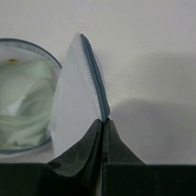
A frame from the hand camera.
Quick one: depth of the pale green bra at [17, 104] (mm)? Approx. 311mm
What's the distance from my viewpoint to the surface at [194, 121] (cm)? Approx. 32.1cm
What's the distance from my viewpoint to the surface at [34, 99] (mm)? Approx. 318mm
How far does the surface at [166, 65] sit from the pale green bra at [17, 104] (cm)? Approx. 23.3cm
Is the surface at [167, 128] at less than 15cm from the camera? No
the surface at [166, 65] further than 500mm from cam No
